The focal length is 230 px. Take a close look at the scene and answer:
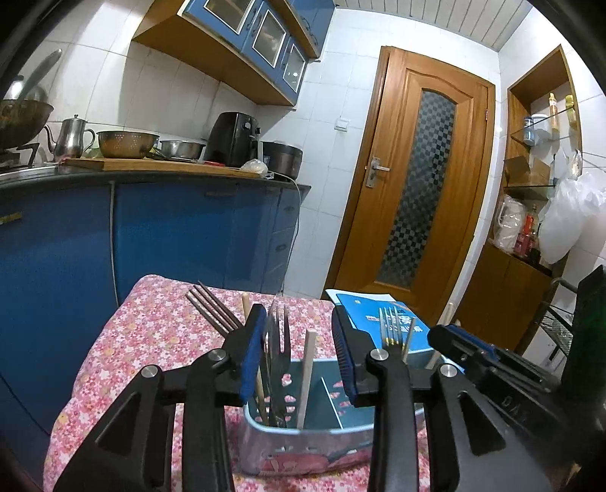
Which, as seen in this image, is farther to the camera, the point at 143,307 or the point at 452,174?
the point at 452,174

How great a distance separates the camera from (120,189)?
0.35 meters

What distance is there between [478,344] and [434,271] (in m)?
1.43

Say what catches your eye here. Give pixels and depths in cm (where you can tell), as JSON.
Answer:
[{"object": "wooden door", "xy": [416, 182], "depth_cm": 123.4}, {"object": "knife", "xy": [273, 341]}, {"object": "pink floral tablecloth", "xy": [159, 333], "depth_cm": 26.6}, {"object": "teal utensil caddy", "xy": [303, 431], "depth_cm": 10.2}]

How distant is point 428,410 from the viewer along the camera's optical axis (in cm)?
6.0

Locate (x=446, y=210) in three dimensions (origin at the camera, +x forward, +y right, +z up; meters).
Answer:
(1.235, 0.901, 0.262)

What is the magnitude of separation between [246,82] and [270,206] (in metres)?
0.75

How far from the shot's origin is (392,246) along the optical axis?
4.471 ft

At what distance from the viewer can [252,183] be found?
2.796 feet

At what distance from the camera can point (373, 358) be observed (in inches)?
2.93

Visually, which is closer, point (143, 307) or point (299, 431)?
point (299, 431)

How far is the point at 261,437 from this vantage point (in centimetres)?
10.2

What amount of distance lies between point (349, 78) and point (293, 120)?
1.648ft

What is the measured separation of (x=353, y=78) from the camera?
122.6 centimetres

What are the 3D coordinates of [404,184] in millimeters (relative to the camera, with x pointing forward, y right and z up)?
(1249, 609, 403)

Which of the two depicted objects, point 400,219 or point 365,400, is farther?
point 400,219

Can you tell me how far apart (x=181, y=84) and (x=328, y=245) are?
4.323 feet

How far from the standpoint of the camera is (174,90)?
0.78 meters
